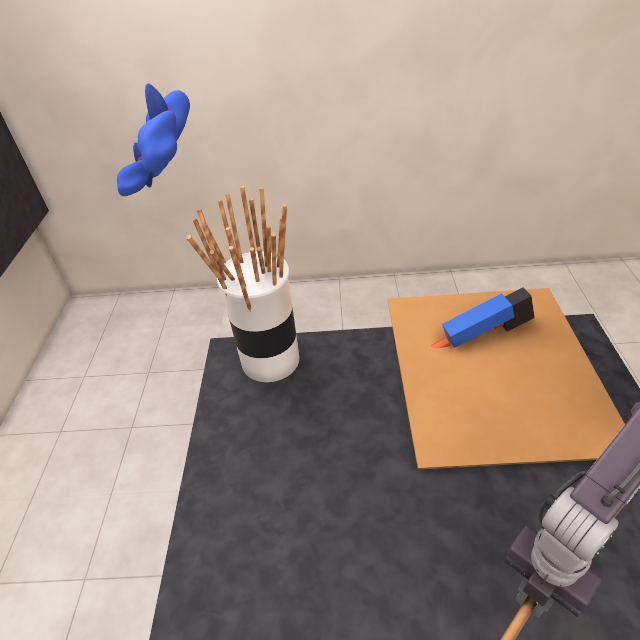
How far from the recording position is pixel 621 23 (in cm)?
194.5

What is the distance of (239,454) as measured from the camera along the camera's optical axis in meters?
1.127

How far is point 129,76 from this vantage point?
2044 millimetres

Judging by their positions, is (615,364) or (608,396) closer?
(608,396)

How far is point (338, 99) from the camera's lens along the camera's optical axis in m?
2.118

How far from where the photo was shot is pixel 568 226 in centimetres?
255.6

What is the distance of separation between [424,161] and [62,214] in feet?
5.730

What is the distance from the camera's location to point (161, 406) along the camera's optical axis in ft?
7.126

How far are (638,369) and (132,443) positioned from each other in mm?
2116

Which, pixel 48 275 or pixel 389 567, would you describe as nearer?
pixel 389 567

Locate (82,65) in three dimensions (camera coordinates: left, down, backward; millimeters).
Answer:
(944, -1011, -2013)

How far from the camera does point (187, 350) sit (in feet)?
7.916

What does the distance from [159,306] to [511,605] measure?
222.6 centimetres

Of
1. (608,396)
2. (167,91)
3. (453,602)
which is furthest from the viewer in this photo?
(167,91)

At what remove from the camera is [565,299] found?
2.481 meters

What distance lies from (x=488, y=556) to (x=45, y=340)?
2.341m

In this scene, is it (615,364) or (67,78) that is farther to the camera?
(67,78)

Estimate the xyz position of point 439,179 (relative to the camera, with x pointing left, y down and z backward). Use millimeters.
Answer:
(-559, -657, -2370)

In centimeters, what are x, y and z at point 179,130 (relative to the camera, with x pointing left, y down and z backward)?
(42.8, -57.7, -154.4)

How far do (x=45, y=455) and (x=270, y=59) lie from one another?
71.52 inches

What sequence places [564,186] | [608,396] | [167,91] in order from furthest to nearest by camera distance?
1. [564,186]
2. [167,91]
3. [608,396]

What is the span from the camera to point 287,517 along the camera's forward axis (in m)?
1.011

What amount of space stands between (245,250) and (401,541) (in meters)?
1.913
